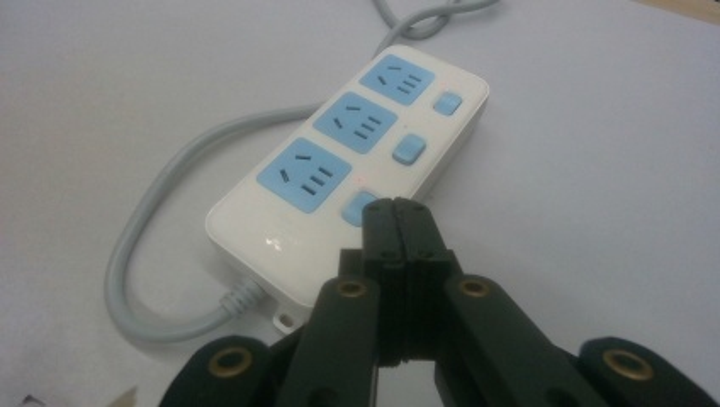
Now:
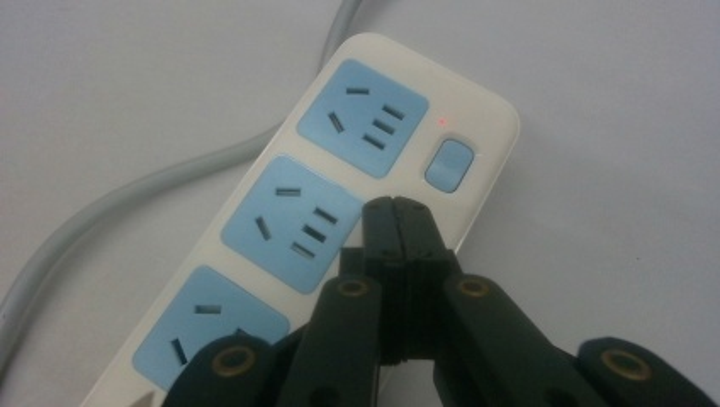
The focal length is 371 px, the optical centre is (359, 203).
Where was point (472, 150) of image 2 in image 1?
[461, 97]
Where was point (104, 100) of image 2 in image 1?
[231, 80]
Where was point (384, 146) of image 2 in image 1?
[409, 92]
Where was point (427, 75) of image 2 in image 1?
[435, 64]
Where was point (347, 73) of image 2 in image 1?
[389, 60]
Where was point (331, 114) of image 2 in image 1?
[379, 76]
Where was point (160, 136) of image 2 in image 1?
[264, 100]
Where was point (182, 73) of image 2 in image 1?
[281, 70]
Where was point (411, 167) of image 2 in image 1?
[425, 102]
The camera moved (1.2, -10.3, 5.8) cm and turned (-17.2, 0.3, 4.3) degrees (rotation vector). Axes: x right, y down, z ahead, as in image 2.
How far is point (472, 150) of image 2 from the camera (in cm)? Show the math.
In image 1: (461, 97)
Lens distortion: small
Corrected for the turn = (461, 97) rotated by (17.2, -0.3, -4.3) degrees = (460, -48)
Shift in y = -48 - 150 = -198 px
Pixels from centre = -48 - 203 = -251 px
Depth = (focal length * move down - pixels from centre * move ahead) / shift = (371 * (-10.3) - (-251) * 5.8) / (-198) = (-3821.3 - (-1455.8)) / (-198) = -2365.5 / (-198) = 11.9 cm
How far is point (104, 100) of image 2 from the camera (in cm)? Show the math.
In image 1: (231, 80)
Lens distortion: small
Corrected for the turn = (231, 80) rotated by (17.2, -0.3, -4.3) degrees = (193, -50)
Shift in y = -50 - 100 = -150 px
Pixels from centre = -50 - 203 = -253 px
Depth = (focal length * move down - pixels from centre * move ahead) / shift = (371 * (-10.3) - (-253) * 5.8) / (-150) = (-3821.3 - (-1467.4)) / (-150) = -2353.9 / (-150) = 15.7 cm
